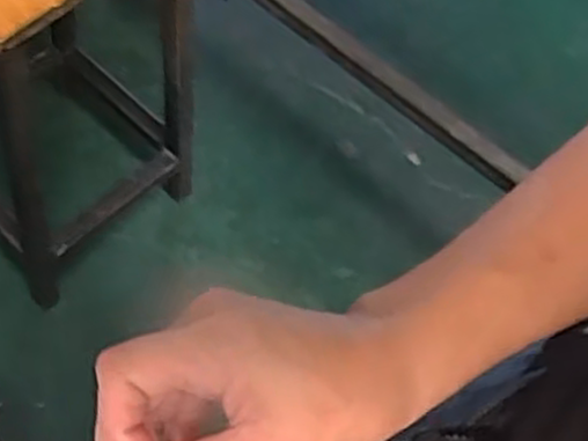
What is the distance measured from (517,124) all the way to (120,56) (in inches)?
33.09

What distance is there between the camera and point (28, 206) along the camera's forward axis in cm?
132.5

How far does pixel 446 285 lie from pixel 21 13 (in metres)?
0.56

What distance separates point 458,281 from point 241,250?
109.5 cm

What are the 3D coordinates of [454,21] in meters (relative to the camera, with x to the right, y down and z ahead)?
(0.321, -0.413, 1.828)

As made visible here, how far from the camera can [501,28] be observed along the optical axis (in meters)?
1.86

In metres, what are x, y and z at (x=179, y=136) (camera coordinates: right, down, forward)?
(-0.171, -0.126, 1.261)

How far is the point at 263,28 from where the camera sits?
63.81 inches

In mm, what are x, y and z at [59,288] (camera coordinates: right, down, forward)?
(-373, 109, 1326)

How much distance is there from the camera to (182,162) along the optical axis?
4.198ft

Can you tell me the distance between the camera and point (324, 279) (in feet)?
4.72

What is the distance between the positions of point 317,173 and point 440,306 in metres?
1.21

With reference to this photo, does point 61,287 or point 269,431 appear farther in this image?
point 61,287

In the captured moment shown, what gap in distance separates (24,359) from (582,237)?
3.468ft

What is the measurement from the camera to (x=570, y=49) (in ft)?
6.23

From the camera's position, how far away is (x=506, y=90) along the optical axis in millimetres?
1852

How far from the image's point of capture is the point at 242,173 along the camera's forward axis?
1476mm

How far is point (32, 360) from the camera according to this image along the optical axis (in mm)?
1240

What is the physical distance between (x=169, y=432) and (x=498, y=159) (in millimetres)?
890
